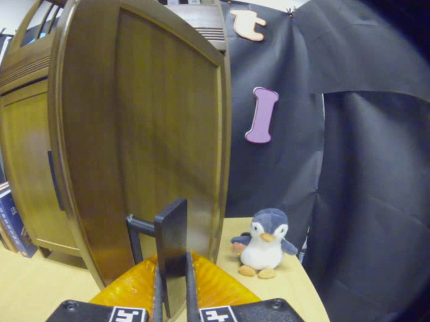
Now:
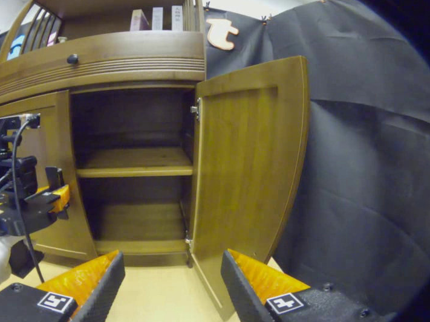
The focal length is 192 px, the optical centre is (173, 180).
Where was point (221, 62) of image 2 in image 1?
[251, 53]
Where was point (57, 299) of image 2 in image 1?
on the gripper
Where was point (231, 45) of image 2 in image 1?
[260, 36]
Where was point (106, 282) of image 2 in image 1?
on the gripper
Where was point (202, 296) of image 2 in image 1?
hidden
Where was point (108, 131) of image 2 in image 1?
hidden
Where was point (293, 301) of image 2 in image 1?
on the gripper
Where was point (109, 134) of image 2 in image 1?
hidden
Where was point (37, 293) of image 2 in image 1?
on the gripper
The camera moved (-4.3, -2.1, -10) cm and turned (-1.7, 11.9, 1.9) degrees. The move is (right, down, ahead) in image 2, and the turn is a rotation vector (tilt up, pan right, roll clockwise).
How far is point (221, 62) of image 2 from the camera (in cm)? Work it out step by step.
Same point in image 1: (251, 53)
Lens distortion: too large to triangulate
Depth: about 81.8 cm
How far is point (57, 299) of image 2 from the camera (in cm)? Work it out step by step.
Same point in image 1: it moves with the camera, so can't triangulate
Depth: about 6.3 cm
